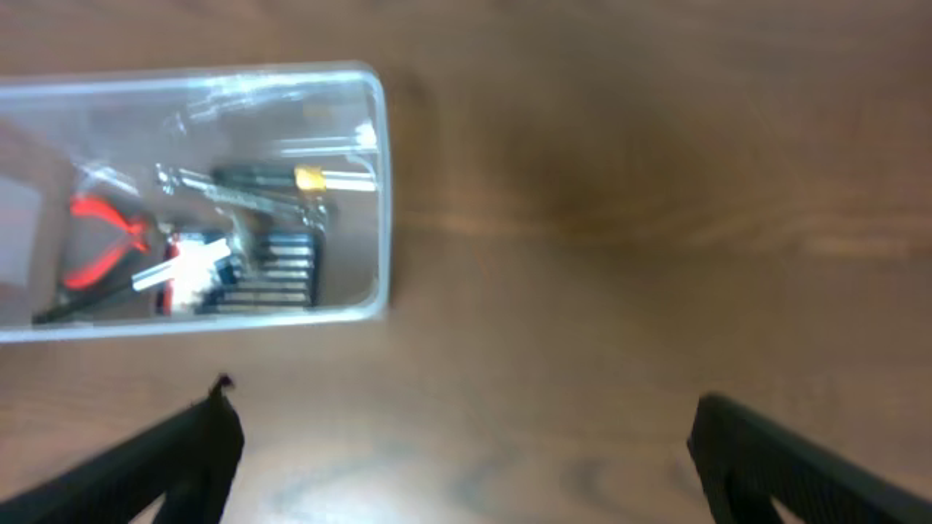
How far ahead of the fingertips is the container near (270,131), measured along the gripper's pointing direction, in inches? ~14.9 in
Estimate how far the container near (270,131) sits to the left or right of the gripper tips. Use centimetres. left: 18.3 cm
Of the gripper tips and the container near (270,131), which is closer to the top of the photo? the container near (270,131)
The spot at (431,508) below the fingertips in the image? yes
